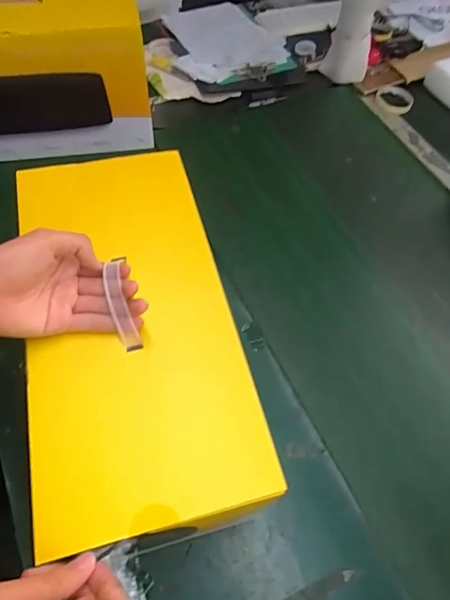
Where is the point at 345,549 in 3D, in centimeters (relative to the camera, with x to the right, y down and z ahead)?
(15.1, 31.4, 54.6)

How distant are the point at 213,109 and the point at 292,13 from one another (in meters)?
0.481

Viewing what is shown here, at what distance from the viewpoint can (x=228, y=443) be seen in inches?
14.70

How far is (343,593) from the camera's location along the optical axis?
0.521m

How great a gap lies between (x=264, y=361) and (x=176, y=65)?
2.592 ft

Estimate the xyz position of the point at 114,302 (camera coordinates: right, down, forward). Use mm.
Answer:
(-106, 2, 415)

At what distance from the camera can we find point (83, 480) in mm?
345

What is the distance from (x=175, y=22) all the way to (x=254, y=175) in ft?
1.951

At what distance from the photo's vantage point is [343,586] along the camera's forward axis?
1.720ft

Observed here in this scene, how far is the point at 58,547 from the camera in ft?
1.038

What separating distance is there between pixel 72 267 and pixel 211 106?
0.768 metres

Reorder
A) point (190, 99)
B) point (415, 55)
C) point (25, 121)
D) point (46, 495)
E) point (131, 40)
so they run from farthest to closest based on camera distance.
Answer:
point (415, 55) → point (190, 99) → point (25, 121) → point (131, 40) → point (46, 495)

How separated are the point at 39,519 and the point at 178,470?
0.358ft

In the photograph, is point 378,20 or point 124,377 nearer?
point 124,377

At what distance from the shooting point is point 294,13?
1256 mm

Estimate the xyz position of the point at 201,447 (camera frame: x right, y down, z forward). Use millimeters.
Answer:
(-20, 126, 372)

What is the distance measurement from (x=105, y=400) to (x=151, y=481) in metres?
0.082

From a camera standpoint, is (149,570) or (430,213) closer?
(149,570)

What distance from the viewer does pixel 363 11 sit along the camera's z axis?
0.983 m

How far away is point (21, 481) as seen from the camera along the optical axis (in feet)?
1.909

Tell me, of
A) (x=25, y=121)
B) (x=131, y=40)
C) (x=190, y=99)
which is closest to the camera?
(x=131, y=40)

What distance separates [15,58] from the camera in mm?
707

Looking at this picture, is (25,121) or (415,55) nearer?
(25,121)
